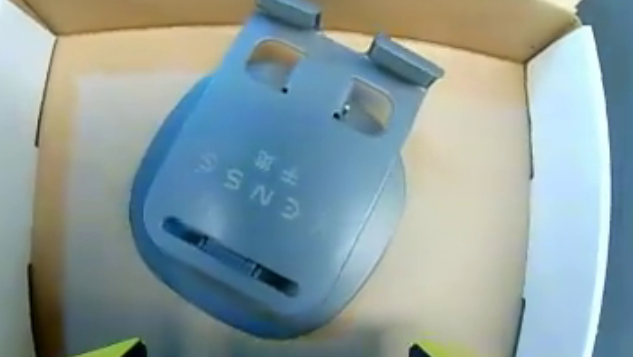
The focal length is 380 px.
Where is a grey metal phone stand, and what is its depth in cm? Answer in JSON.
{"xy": [268, 212], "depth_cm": 10.0}
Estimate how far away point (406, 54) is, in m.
0.092
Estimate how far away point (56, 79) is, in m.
0.121
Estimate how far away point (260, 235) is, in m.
0.100
